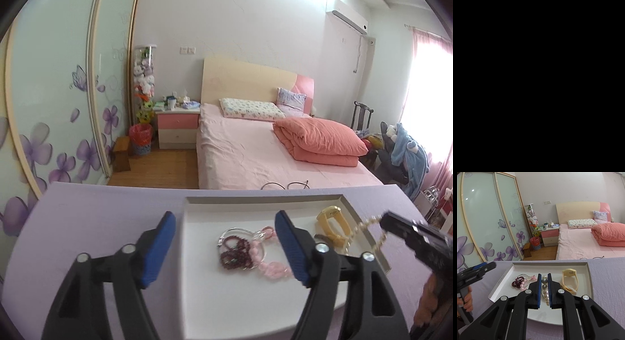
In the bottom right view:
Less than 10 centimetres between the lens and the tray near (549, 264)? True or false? False.
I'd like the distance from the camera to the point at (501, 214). 124 centimetres.
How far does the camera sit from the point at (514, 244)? 161 centimetres.
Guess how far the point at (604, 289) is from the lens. 17 centimetres.
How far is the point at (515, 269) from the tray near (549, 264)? 17 centimetres.
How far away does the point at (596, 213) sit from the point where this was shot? 135 centimetres.
